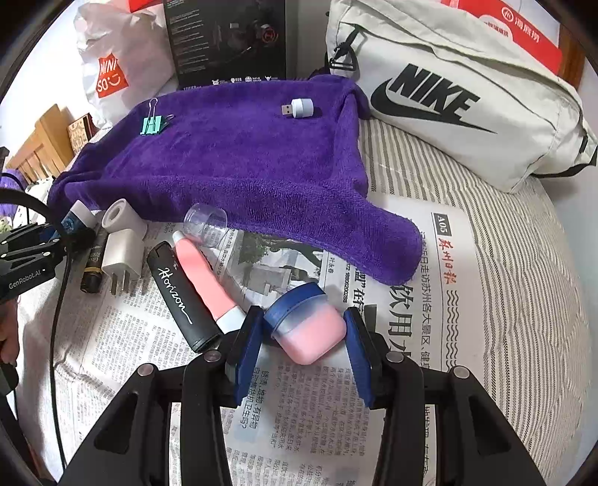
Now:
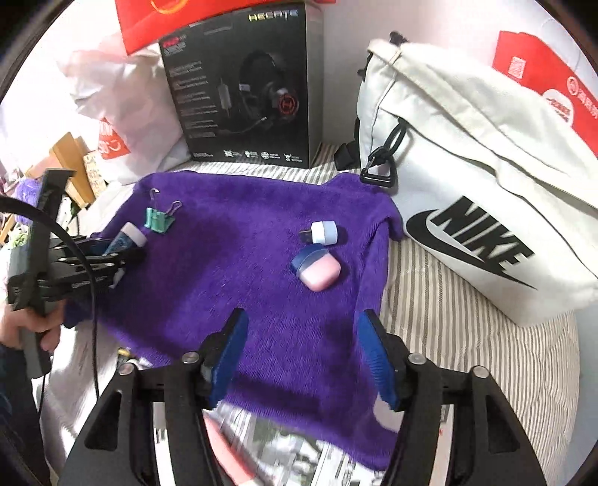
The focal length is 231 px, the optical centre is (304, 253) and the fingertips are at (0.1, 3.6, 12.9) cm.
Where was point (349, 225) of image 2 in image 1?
[322, 104]
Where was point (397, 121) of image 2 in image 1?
[354, 27]
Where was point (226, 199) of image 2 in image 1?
[216, 103]
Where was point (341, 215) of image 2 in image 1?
[316, 98]
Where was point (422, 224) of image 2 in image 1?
[383, 94]
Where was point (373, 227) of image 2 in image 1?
[342, 97]
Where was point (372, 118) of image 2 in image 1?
[335, 30]
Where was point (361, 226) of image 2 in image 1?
[332, 101]
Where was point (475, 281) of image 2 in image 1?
[439, 140]
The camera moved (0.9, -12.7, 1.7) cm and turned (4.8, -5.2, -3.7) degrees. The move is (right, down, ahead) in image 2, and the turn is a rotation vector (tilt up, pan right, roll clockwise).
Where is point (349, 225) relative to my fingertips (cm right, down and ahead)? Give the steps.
Match in image 1: (322, 104)
Lens distortion: too large to triangulate
Estimated depth ≈ 22.8 cm
Right of the camera = (x − centre x) × depth ÷ focal length = (349 − 304) × 22.8 ÷ 231 = 4.4 cm
Down from the camera = (y − centre y) × depth ÷ focal length = (225 − 253) × 22.8 ÷ 231 = -2.8 cm
From the fingertips = (right, down, depth) − fingertips = (4.4, -2.8, 22.8) − (0.1, 3.6, 12.9) = (4.3, -6.4, 9.9) cm
Between the fingers? no
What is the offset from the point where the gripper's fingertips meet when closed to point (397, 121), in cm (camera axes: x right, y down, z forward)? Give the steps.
Match in image 1: (354, 27)
Lens distortion: too large to triangulate
Estimated depth ≈ 15.9 cm
Right of the camera ≈ 7.8 cm
Down from the camera ≈ -11.1 cm
From the fingertips = (right, down, depth) − fingertips = (7.8, -11.1, 15.9) − (0.1, 3.6, 12.9) = (7.7, -14.7, 3.0) cm
Between the fingers? no
